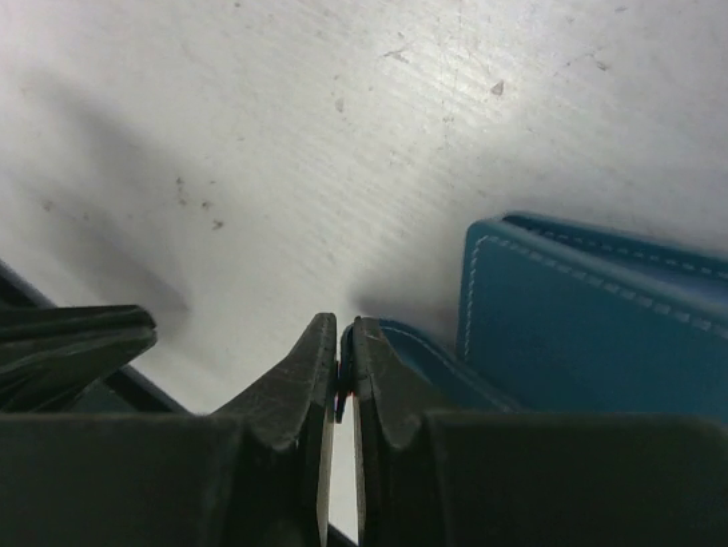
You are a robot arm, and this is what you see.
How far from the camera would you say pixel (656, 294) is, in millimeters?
91

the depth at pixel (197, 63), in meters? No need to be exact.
0.14

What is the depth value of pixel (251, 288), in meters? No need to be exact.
0.18

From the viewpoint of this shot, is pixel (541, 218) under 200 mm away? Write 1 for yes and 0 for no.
1

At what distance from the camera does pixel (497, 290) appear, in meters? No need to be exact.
0.12

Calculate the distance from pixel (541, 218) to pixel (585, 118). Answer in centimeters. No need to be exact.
2

